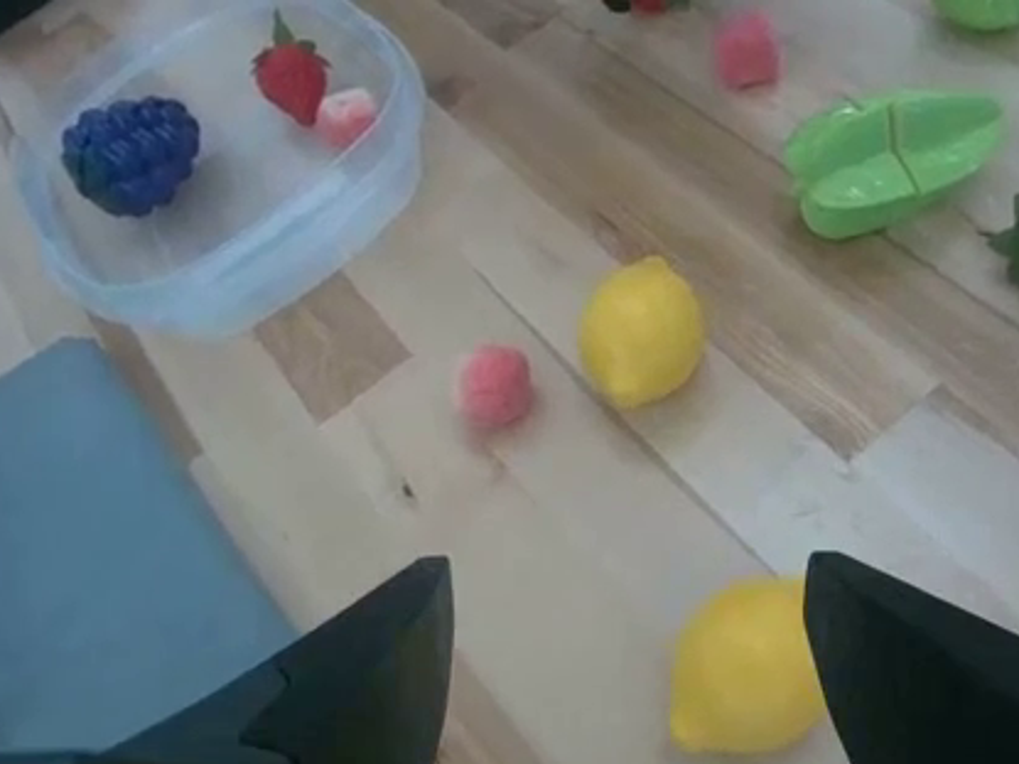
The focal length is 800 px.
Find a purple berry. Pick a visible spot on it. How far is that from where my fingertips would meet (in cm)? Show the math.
Where the fingertips would meet: pixel (634, 582), depth: about 10.9 cm
Purple berry: pixel (131, 148), depth: about 35.2 cm
Forward = object depth - fingertip depth = 35.2 - 10.9 = 24.3 cm
Right of the fingertips: about -19.9 cm
Down from the fingertips: about -15.0 cm
Total distance = sqrt(forward^2 + right^2 + down^2) = sqrt(24.3^2 + (-19.9)^2 + (-15.0)^2) = 34.8 cm
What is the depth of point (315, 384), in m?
0.325
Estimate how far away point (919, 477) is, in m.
0.257
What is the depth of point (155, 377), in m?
0.345
